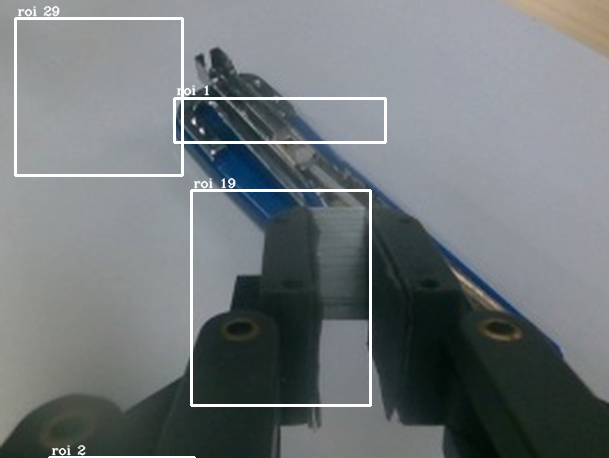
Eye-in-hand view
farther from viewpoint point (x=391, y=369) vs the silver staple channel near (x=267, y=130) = The silver staple channel near (x=267, y=130).
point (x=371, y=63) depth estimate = 12.1 inches.
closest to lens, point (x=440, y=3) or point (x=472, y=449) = Point (x=472, y=449).
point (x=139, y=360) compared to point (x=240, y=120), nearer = Point (x=139, y=360).
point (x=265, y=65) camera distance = 12.1 inches.
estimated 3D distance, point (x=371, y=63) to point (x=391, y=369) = 10.2 inches.
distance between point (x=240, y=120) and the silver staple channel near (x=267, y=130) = 0.7 inches.
